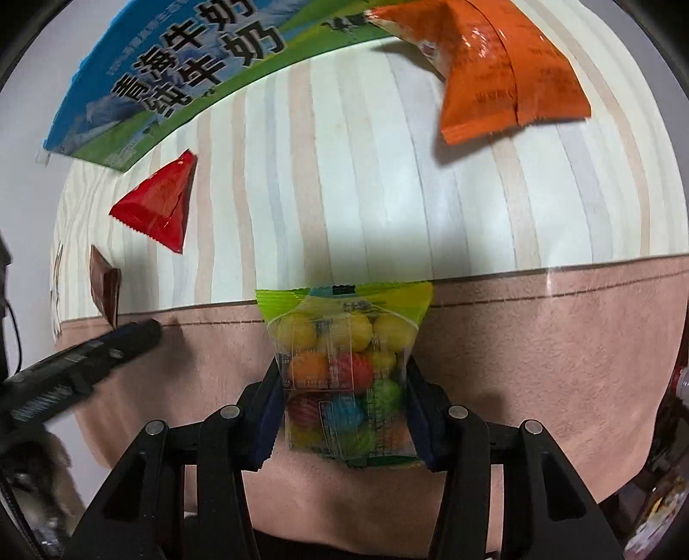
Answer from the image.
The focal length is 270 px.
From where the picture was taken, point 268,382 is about 9 cm away.
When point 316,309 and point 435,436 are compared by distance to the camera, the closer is point 435,436.
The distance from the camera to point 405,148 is 11 cm.
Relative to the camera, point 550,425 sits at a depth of 10 cm.
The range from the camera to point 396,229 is 12 cm.
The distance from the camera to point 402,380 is 10 cm.
